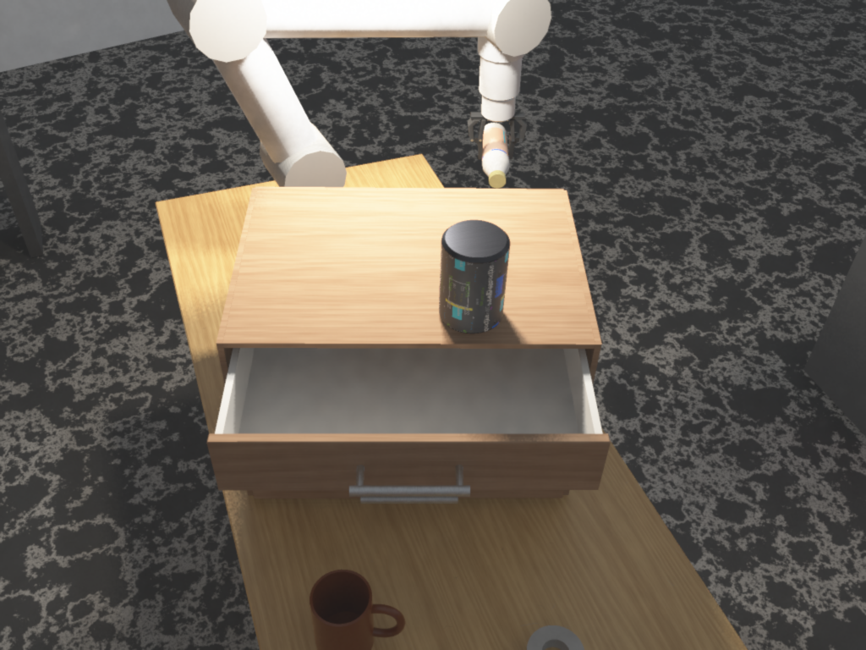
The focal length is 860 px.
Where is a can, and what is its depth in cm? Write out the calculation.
Location: (473, 276)
Opposite edges: (472, 333), (476, 220)
Apparent span = √((476 - 472)² + (333 - 220)²) = 113 px
Physical span ≈ 12.5 cm
Distance = focal length × physical span / apparent span = 860 × 12.5 / 113 = 95.1 cm
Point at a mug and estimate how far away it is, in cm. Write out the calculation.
Location: (346, 606)
Opposite edges: (310, 609), (397, 609)
Apparent span = 397 - 310 = 87 px
Physical span ≈ 10.2 cm
Distance = focal length × physical span / apparent span = 860 × 10.2 / 87 = 100.8 cm
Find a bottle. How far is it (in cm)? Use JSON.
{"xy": [495, 154], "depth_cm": 154.5}
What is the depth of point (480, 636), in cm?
101.0
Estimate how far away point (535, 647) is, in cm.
98.2
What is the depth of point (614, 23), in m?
3.769
